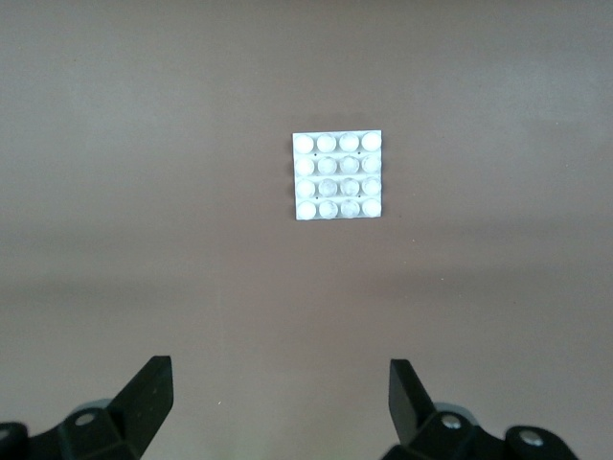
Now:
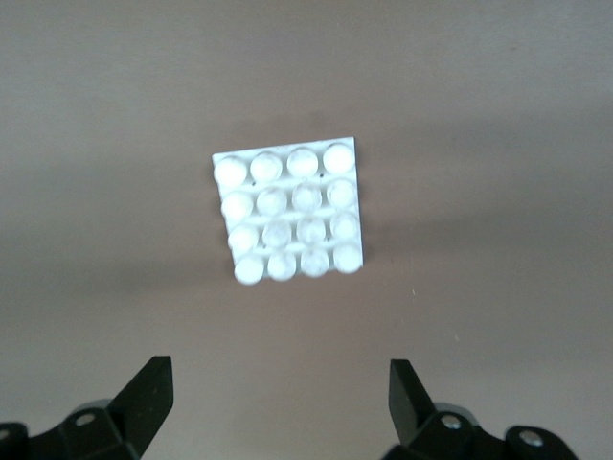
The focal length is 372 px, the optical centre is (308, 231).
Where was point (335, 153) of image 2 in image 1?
[370, 137]
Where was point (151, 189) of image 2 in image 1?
[250, 152]
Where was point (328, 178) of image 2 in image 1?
[363, 154]
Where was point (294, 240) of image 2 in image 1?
[338, 192]
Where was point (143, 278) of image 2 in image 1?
[233, 213]
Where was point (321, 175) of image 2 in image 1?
[359, 153]
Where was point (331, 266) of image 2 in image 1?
[361, 212]
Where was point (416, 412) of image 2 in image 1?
on the gripper
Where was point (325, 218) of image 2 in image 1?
[359, 180]
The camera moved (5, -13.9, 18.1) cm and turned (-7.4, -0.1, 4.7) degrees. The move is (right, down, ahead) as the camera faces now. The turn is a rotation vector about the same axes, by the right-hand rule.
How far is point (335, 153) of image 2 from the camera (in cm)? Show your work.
Same point in image 1: (370, 137)
Lens distortion: small
Corrected for the turn = (370, 137) rotated by (7.4, 0.1, -4.7) degrees = (363, 79)
Shift in y = 79 - 153 = -74 px
Pixels from centre = 79 - 231 = -152 px
Depth = (focal length * move down - pixels from centre * move ahead) / shift = (372 * (-13.9) - (-152) * 18.1) / (-74) = (-5170.8 - (-2751.2)) / (-74) = -2419.6 / (-74) = 32.7 cm
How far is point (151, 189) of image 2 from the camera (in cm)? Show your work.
Same point in image 1: (250, 152)
Lens distortion: small
Corrected for the turn = (250, 152) rotated by (7.4, 0.1, -4.7) degrees = (240, 105)
Shift in x = 240 - 151 = 89 px
Pixels from centre = 240 - 308 = -68 px
Depth = (focal length * move right - pixels from centre * move ahead) / shift = (372 * 5 - (-68) * 18.1) / 89 = (1860 - (-1230.8)) / 89 = 3090.8 / 89 = 34.7 cm
